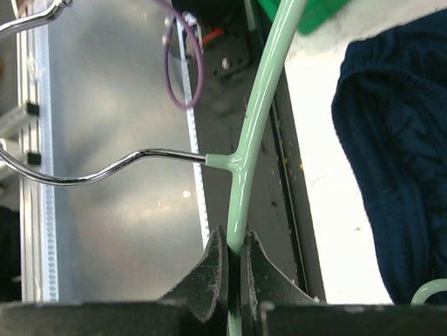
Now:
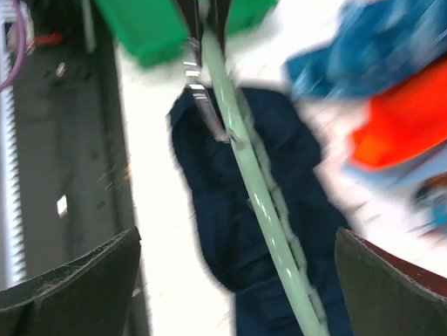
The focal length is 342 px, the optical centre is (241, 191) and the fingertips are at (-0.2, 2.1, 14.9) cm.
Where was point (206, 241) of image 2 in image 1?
[392, 253]
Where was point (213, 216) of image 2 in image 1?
[402, 220]
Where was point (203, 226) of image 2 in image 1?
[387, 234]
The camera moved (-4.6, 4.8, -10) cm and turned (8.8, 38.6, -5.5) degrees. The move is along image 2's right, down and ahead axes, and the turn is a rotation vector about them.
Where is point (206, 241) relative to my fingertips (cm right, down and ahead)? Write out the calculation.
Same point in image 1: (392, 253)
Lens distortion: small
With the camera's turn undone = (392, 253) rotated by (-8.8, -38.6, 5.5) degrees = (142, 309)
Shift in y = 309 − 241 = 68 px
Pixels from centre = 309 − 191 = 118 px
Depth = (focal length × move down − pixels from centre × move ahead) / shift = (342 × 4.8 − 118 × (-10)) / 68 = (1641.6 − (-1180)) / 68 = 2821.6 / 68 = 41.5 cm
Right of the camera = (x − centre x) × depth / focal length = (206 − 241) × 41.5 / 342 = -4.2 cm
Down from the camera = (y − centre y) × depth / focal length = (241 − 191) × 41.5 / 342 = 6.1 cm
Offset = (right, down, depth) − fingertips = (-4.2, 6.1, 41.5) − (-0.2, 2.1, 14.9) = (-4.0, 4.0, 26.6) cm
Between the fingers? no
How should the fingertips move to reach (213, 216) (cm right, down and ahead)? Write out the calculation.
Same point in image 1: (402, 220)
Lens distortion: small
With the camera's turn undone = (402, 220) rotated by (-8.8, -38.6, 5.5) degrees = (154, 276)
Shift in y = 276 − 216 = 60 px
Pixels from centre = 276 − 191 = 85 px
Depth = (focal length × move down − pixels from centre × move ahead) / shift = (342 × 4.8 − 85 × (-10)) / 60 = (1641.6 − (-850)) / 60 = 2491.6 / 60 = 41.5 cm
Right of the camera = (x − centre x) × depth / focal length = (213 − 241) × 41.5 / 342 = -3.4 cm
Down from the camera = (y − centre y) × depth / focal length = (216 − 191) × 41.5 / 342 = 3.0 cm
Offset = (right, down, depth) − fingertips = (-3.4, 3.0, 41.5) − (-0.2, 2.1, 14.9) = (-3.2, 0.9, 26.6) cm
Between the fingers? no
